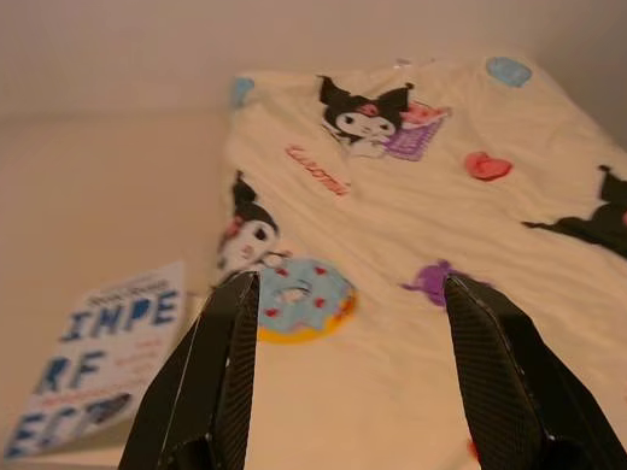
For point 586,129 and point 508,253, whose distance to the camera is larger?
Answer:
Point 586,129
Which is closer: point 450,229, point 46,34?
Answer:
Point 450,229
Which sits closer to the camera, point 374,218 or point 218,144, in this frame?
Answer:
Point 374,218
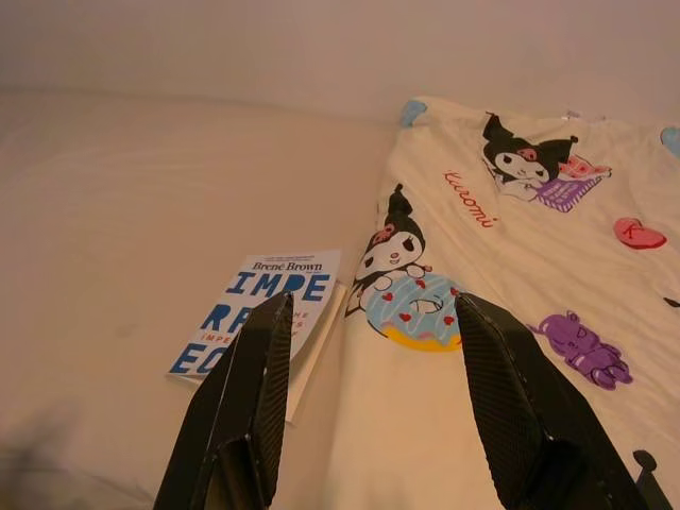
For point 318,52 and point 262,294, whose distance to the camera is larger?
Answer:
Point 318,52
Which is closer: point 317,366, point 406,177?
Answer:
Point 317,366
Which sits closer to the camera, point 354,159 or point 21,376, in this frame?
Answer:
Point 21,376
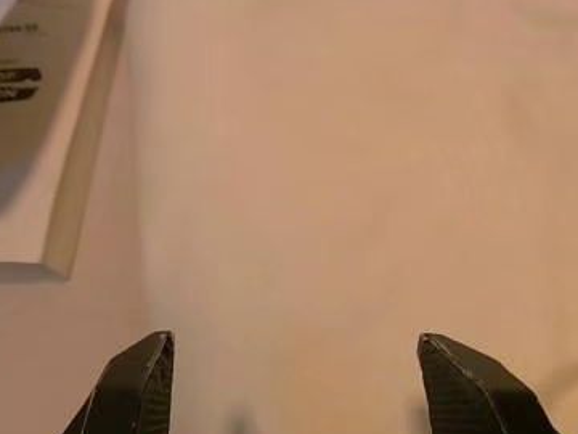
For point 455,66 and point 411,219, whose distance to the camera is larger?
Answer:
Point 455,66
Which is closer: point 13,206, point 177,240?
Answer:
Point 177,240
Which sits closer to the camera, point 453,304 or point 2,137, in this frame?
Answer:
Point 453,304
